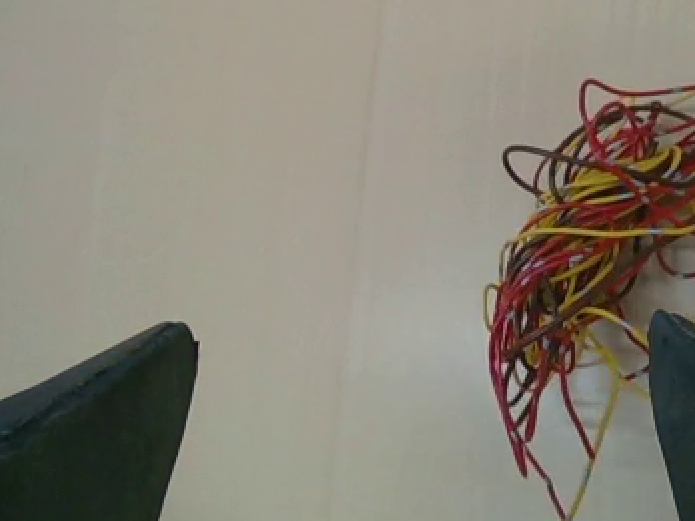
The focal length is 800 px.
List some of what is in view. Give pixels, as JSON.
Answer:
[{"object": "cables", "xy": [613, 251]}]

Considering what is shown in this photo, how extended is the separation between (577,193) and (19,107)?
1.485ft

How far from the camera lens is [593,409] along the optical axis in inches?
9.78

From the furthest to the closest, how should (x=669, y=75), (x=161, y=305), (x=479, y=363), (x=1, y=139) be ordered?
(x=1, y=139) → (x=161, y=305) → (x=479, y=363) → (x=669, y=75)

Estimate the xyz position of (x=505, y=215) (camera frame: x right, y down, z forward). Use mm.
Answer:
(57, -16, 281)

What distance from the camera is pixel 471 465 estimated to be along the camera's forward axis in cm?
27.8

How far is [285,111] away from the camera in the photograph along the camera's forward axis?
372mm

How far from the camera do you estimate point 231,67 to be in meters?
0.405

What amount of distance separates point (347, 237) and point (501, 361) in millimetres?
115

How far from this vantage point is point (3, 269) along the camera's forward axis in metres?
0.545

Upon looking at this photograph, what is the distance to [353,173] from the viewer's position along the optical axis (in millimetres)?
336

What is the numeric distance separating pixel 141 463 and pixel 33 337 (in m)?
0.406

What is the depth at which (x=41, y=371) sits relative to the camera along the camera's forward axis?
491 millimetres

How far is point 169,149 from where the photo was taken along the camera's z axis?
43.3 cm

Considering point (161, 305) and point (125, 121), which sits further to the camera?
point (125, 121)

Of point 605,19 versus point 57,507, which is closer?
point 57,507

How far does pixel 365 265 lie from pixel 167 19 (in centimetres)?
21.6

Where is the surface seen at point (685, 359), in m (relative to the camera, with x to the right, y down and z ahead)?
(0.054, 0.016, 0.122)
